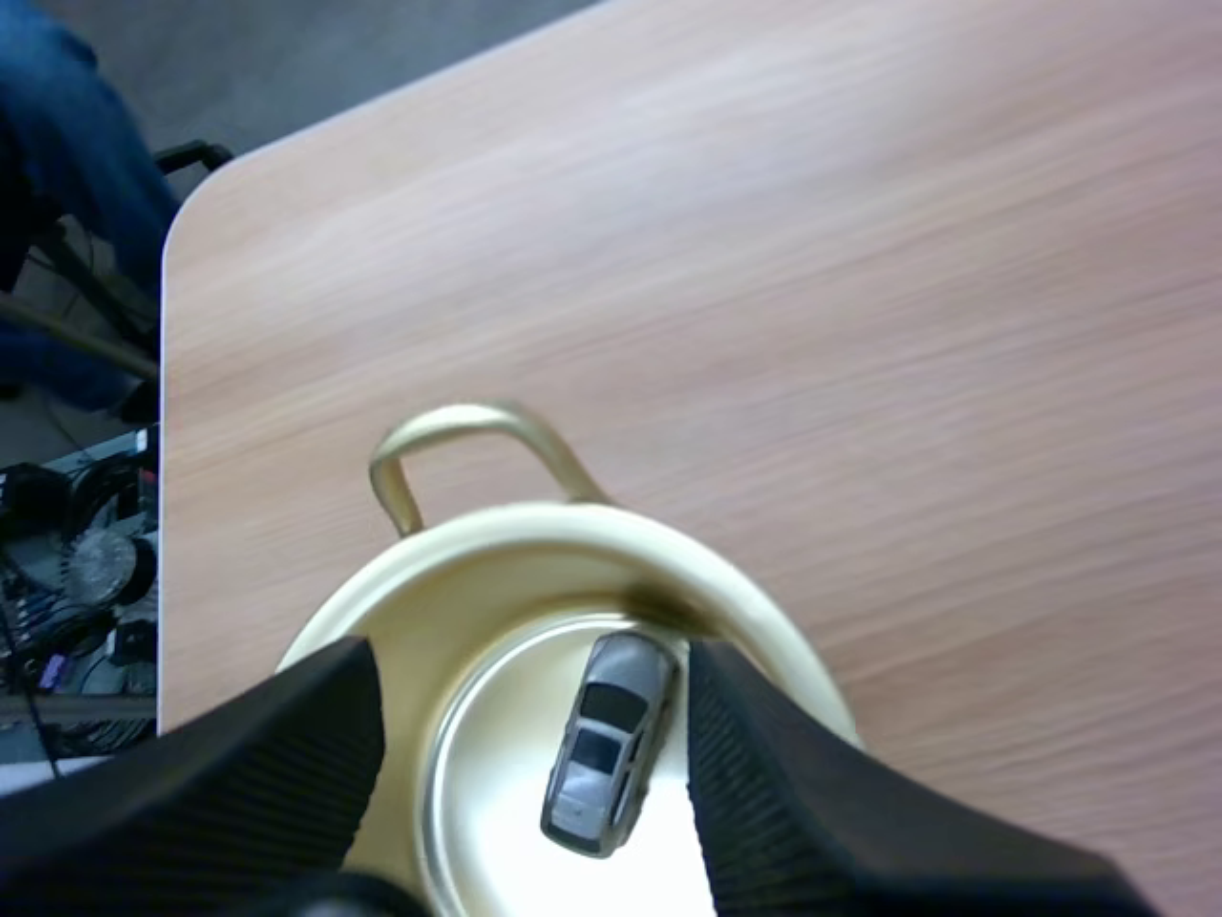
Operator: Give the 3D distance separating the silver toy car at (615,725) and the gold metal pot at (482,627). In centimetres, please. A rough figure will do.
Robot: 6 centimetres.
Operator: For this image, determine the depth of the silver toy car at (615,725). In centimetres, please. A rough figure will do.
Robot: 20 centimetres.
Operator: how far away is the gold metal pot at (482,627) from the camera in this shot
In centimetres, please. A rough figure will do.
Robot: 23 centimetres.
